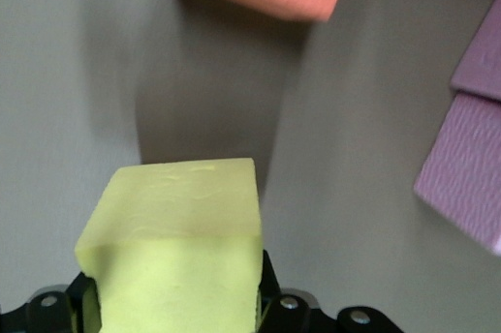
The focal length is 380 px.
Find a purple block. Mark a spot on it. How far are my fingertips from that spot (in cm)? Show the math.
Where the fingertips would meet: at (182, 278), depth ~ 16.4 cm
Purple block: at (466, 175), depth ~ 18.1 cm
Forward = object depth - fingertip depth = 18.1 - 16.4 = 1.7 cm
Right of the fingertips ~ 13.7 cm
Down from the fingertips ~ -4.3 cm
Total distance = sqrt(forward**2 + right**2 + down**2) = sqrt(1.7**2 + 13.7**2 + (-4.3)**2) = 14.5 cm
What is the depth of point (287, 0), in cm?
11.9
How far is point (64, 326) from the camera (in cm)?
9.5
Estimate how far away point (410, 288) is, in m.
0.24
